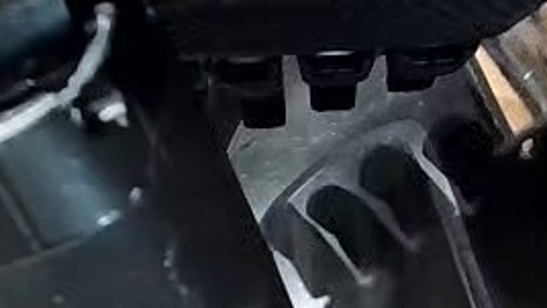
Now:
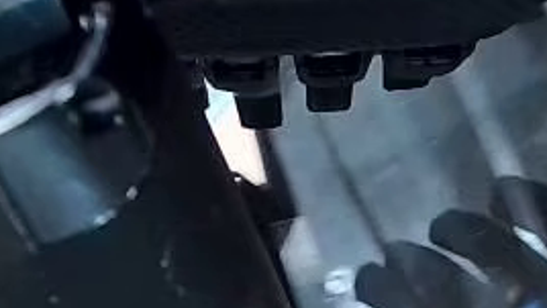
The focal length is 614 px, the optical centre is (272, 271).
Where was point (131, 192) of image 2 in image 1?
on the gripper
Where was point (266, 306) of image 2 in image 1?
on the gripper
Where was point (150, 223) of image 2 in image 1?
on the gripper
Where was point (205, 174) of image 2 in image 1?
on the gripper
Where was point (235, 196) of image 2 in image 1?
on the gripper
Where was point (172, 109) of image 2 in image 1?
on the gripper
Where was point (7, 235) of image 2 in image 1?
on the gripper
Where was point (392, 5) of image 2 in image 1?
on the gripper
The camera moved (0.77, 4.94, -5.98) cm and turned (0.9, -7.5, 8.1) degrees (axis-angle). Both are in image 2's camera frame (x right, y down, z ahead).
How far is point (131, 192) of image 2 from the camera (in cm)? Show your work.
Match in image 1: it moves with the camera, so can't triangulate
Depth ≈ 6.0 cm
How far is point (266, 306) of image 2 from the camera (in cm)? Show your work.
Match in image 1: it moves with the camera, so can't triangulate
Depth ≈ 7.3 cm
